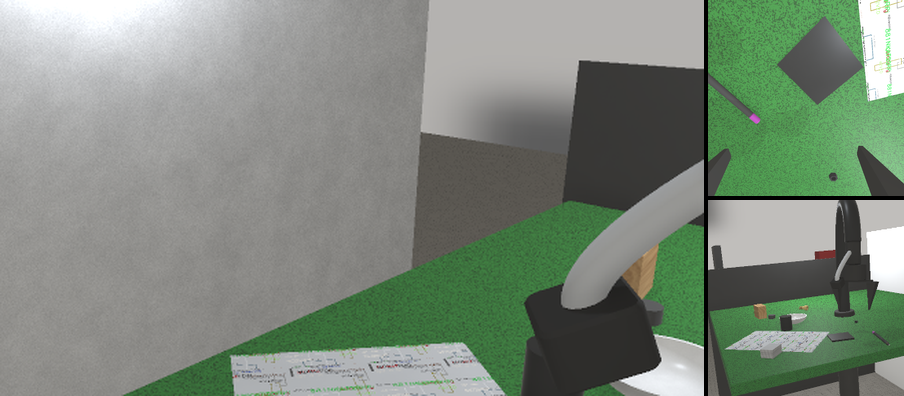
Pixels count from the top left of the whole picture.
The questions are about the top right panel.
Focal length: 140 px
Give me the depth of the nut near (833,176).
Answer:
Roughly 24.3 centimetres from the viewpoint.
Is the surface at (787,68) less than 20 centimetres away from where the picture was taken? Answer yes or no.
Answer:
yes
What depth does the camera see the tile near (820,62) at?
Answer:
The camera is 16.5 centimetres from the tile near (820,62).
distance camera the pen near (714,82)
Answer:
Roughly 16.7 centimetres.
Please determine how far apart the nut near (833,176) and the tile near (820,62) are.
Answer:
Approximately 19.6 centimetres.
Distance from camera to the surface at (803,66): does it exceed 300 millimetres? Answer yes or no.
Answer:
no
